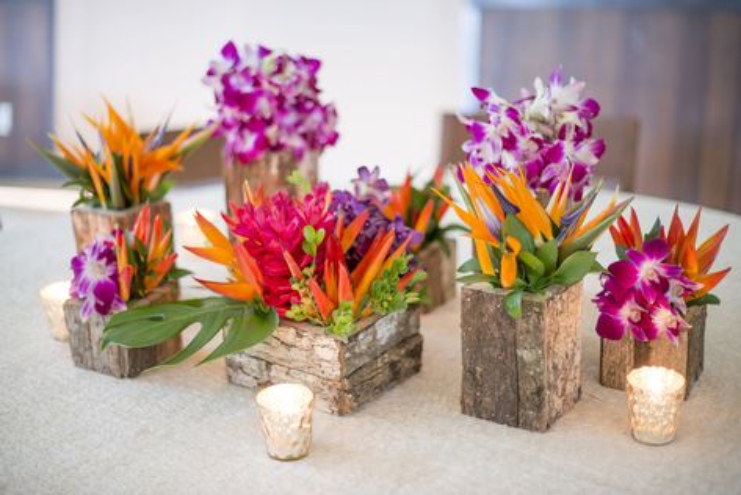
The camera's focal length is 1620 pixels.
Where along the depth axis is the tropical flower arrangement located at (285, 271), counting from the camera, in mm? Roughly 1519 mm
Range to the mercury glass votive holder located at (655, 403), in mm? Roughly 1426 mm
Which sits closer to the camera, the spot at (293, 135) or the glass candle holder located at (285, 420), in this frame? The glass candle holder located at (285, 420)
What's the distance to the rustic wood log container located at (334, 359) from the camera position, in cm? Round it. Roughly 151 cm
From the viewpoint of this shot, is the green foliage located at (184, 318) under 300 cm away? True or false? True
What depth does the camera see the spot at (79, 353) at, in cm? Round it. Roughly 162 cm
